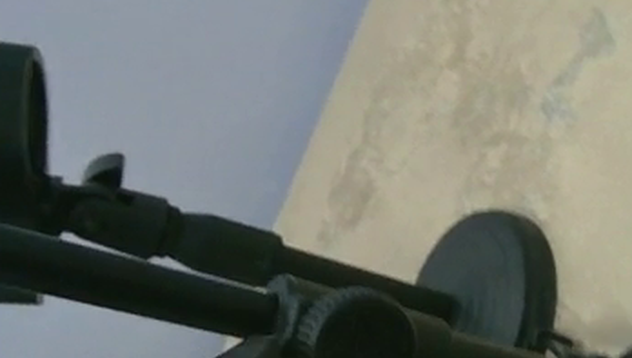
Under 23 centimeters from the camera, the spot at (413, 53)?
Answer: no
distance from camera to the spot at (39, 179)? Use a full sentence.
Answer: In camera coordinates, the spot at (39, 179) has a depth of 29.6 centimeters.
Tell me which of the spot at (531, 48) and the spot at (614, 129) sits nearer to the lens. Use a full sentence.
Answer: Out of the spot at (531, 48) and the spot at (614, 129), closest to the camera is the spot at (614, 129).
Find the distance between the spot at (26, 100) and the camera. Use a full sentence.
Answer: From the lens, the spot at (26, 100) is about 27.8 centimeters away.
Quick one: depth of the spot at (335, 277)? Use a full sentence.
Answer: The camera is separated from the spot at (335, 277) by 34.6 centimeters.
What distance is the spot at (558, 275) from the camera at? Use a full sentence.
Answer: Seen from the camera, the spot at (558, 275) lies at a depth of 32.8 centimeters.
What's the 3D distance the spot at (413, 53) to the spot at (26, 100)? Use a full sentence.
Answer: distance from the spot at (413, 53) to the spot at (26, 100) is roughly 33.7 centimeters
